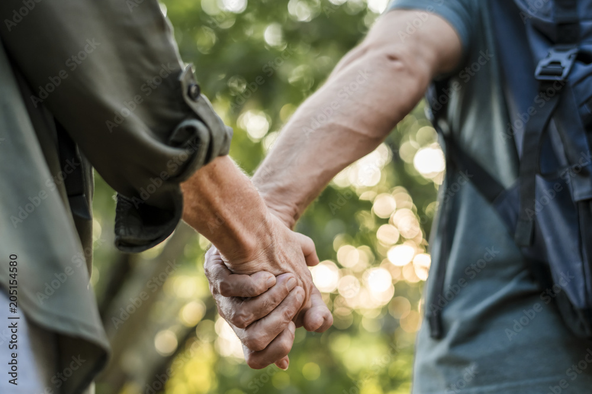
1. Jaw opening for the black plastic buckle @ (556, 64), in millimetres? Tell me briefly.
The black plastic buckle @ (556, 64) is approximately 35 millimetres in width.
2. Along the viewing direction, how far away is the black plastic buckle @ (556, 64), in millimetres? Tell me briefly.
From the viewpoint of this photo, the black plastic buckle @ (556, 64) is 916 millimetres away.
